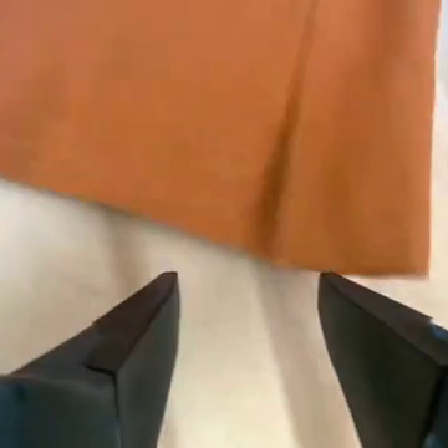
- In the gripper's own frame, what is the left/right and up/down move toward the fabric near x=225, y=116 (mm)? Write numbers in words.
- left: six millimetres, then up: forty-four millimetres
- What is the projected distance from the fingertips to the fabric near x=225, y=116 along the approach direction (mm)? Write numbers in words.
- forty-nine millimetres
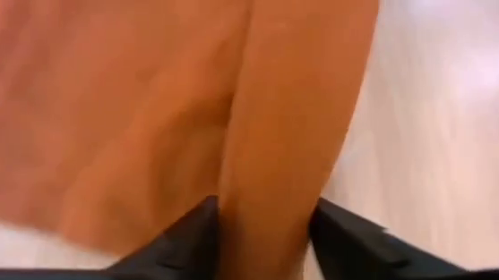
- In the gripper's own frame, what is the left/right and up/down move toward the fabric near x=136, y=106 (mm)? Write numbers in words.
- left: fifty-two millimetres, then up: thirty-seven millimetres
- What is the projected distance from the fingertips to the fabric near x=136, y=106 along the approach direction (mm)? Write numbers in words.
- twenty-five millimetres
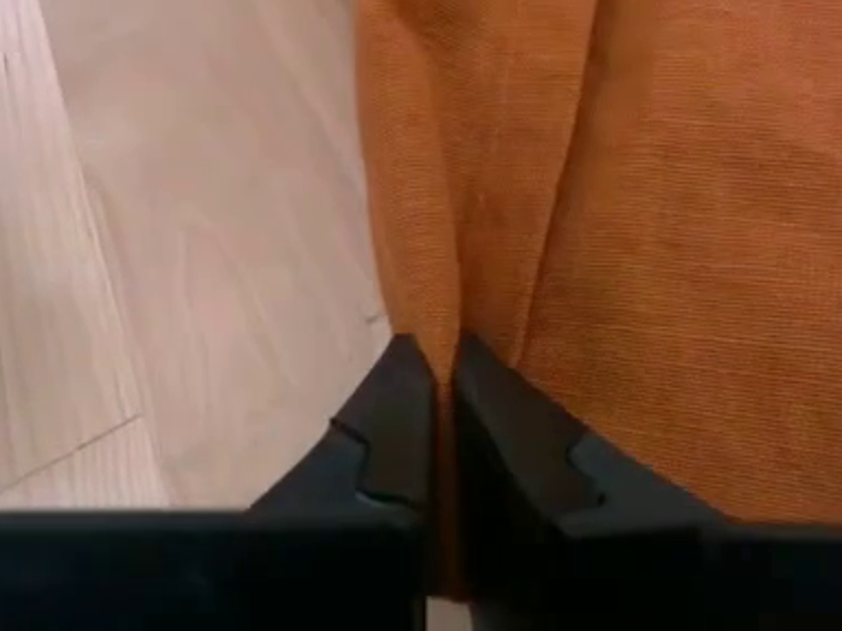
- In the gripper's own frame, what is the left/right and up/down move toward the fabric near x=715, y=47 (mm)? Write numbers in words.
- right: forty millimetres, then up: forty-six millimetres
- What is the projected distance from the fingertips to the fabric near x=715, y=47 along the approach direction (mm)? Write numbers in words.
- thirteen millimetres
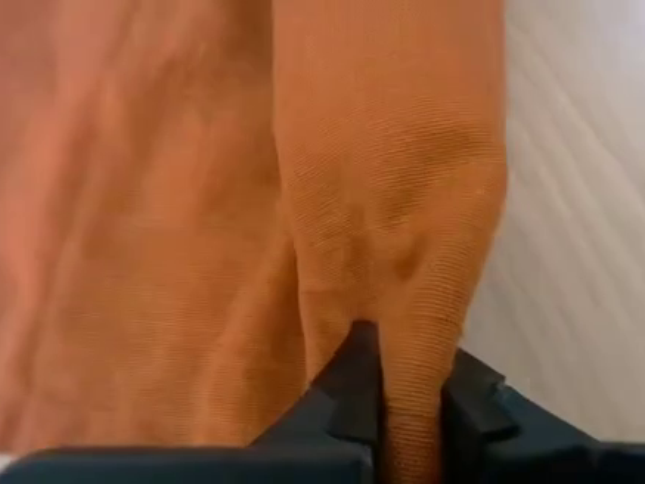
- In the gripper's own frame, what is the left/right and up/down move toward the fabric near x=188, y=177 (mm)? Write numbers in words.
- left: fifty-three millimetres, then up: thirty-five millimetres
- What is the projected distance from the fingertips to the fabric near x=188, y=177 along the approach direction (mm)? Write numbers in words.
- thirty-four millimetres
